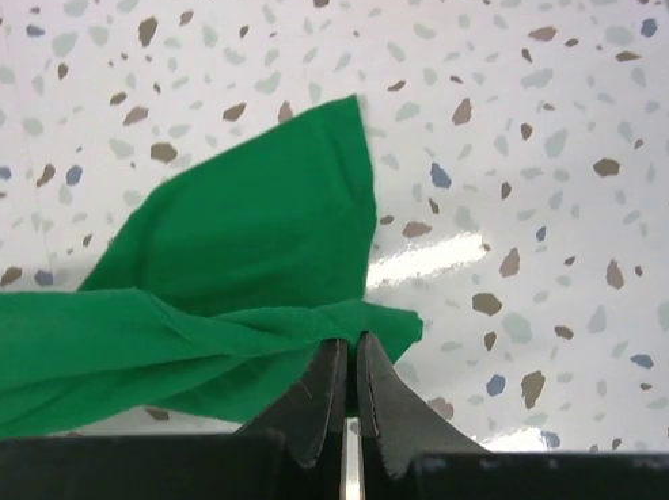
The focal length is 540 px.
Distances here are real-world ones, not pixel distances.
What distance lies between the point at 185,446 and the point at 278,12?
44.3 cm

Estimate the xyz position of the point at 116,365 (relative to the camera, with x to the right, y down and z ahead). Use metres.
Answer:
(-0.140, 0.074, 0.343)

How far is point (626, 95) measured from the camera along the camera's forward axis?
0.40 m

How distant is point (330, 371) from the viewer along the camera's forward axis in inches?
4.33

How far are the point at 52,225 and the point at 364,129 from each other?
0.807 ft

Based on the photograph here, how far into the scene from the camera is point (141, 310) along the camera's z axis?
34.5cm

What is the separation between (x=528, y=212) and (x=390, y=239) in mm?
103

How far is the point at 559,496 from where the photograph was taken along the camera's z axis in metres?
0.03

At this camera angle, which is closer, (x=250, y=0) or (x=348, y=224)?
(x=348, y=224)

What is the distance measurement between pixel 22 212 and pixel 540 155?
0.39m

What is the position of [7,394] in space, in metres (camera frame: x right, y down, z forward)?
(-0.217, 0.097, 0.355)

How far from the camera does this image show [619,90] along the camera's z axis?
0.40 metres

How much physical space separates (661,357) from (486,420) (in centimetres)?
13.2

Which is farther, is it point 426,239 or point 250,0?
point 250,0

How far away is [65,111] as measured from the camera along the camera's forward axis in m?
0.43

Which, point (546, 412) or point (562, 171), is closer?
point (546, 412)

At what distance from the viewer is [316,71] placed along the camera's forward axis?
1.371 ft

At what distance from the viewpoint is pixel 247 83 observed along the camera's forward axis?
420mm

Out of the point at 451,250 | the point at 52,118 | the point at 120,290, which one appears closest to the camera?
the point at 120,290

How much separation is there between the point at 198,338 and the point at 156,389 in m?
0.06

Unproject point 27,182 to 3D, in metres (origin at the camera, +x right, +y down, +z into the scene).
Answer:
(-0.234, -0.051, 0.418)

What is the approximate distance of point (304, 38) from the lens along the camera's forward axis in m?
0.42

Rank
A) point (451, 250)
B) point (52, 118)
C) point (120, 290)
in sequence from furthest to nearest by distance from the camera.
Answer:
point (52, 118) > point (451, 250) > point (120, 290)
